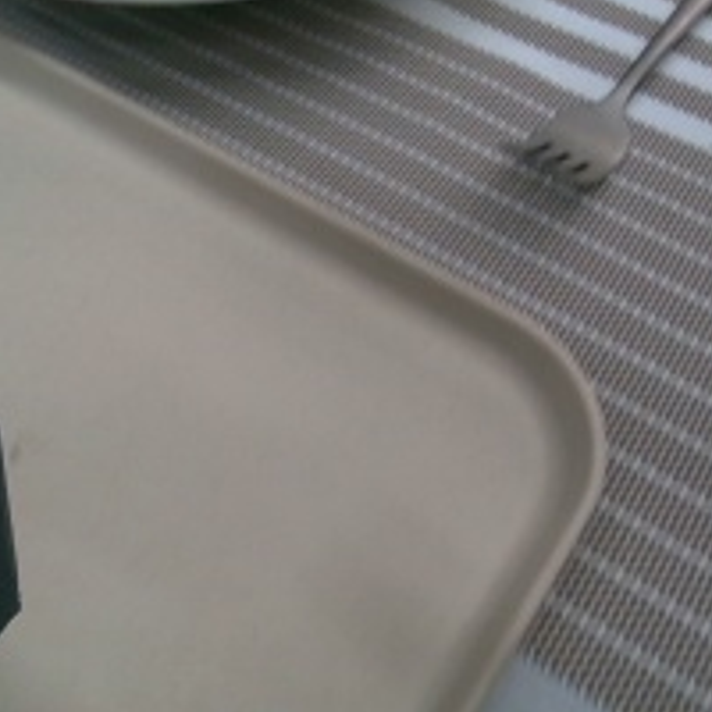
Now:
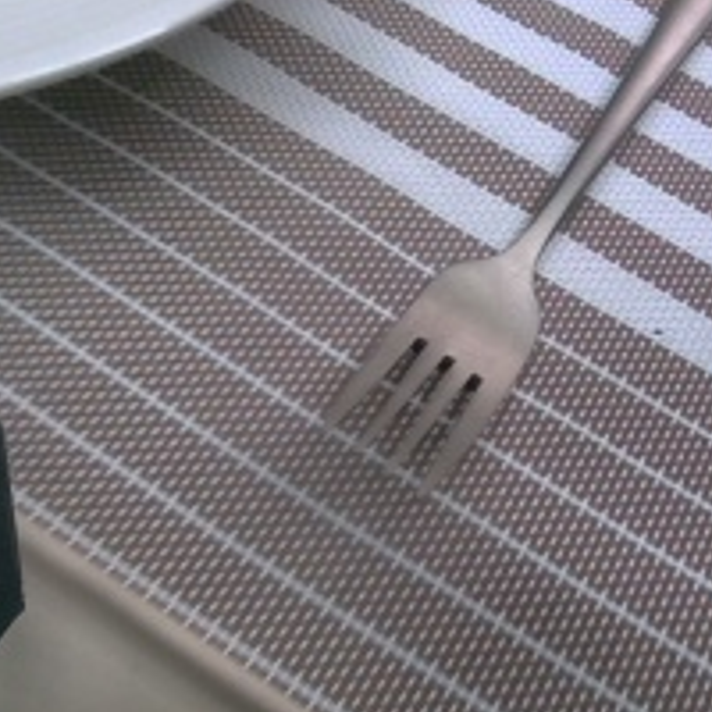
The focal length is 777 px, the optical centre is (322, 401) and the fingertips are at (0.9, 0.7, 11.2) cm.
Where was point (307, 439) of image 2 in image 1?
[480, 197]
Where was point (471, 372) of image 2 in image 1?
[581, 161]
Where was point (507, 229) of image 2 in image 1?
[602, 91]
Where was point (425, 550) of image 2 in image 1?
[559, 256]
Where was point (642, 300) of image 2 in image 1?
[701, 129]
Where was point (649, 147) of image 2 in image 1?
[703, 44]
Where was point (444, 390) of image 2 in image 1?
[564, 170]
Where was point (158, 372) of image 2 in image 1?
[382, 163]
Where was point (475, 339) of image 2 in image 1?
[584, 146]
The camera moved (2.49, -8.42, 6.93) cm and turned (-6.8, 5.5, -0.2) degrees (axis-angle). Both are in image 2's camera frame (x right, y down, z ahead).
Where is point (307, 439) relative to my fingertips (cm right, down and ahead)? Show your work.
Same point in image 1: (480, 197)
Lens distortion: small
With the camera's turn undone = (480, 197) rotated by (6.8, -5.5, 0.2) degrees = (409, 99)
Shift in y = 99 - 439 = -340 px
Pixels from centre = 99 - 401 = -302 px
Depth = (focal length * move down - pixels from centre * move ahead) / shift = (777 * (-8.42) - (-302) * 6.93) / (-340) = (-6542.34 - (-2092.86)) / (-340) = -4449.48 / (-340) = 13.1 cm
Right of the camera = (x - centre x) * depth / focal length = (307 - 322) * 13.1 / 777 = -0.3 cm
Down from the camera = (y - centre y) * depth / focal length = (439 - 401) * 13.1 / 777 = 0.6 cm
From the fingertips = (right, down, depth) - fingertips = (-0.3, 0.6, 13.1) - (0.9, 0.7, 11.2) = (-1.2, -0.1, 1.9) cm
Between the fingers? no
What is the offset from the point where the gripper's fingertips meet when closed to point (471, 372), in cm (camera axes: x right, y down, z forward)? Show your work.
Same point in image 1: (581, 161)
Lens distortion: small
With the camera's turn undone = (581, 161) rotated by (6.8, -5.5, 0.2) degrees = (511, 65)
Shift in y = 65 - 372 = -307 px
Pixels from centre = 65 - 401 = -336 px
Depth = (focal length * move down - pixels from centre * move ahead) / shift = (777 * (-8.42) - (-336) * 6.93) / (-307) = (-6542.34 - (-2328.48)) / (-307) = -4213.86 / (-307) = 13.7 cm
Right of the camera = (x - centre x) * depth / focal length = (471 - 322) * 13.7 / 777 = 2.6 cm
Down from the camera = (y - centre y) * depth / focal length = (372 - 401) * 13.7 / 777 = -0.5 cm
From the fingertips = (right, down, depth) - fingertips = (2.6, -0.5, 13.7) - (0.9, 0.7, 11.2) = (1.7, -1.2, 2.5) cm
Between the fingers? no
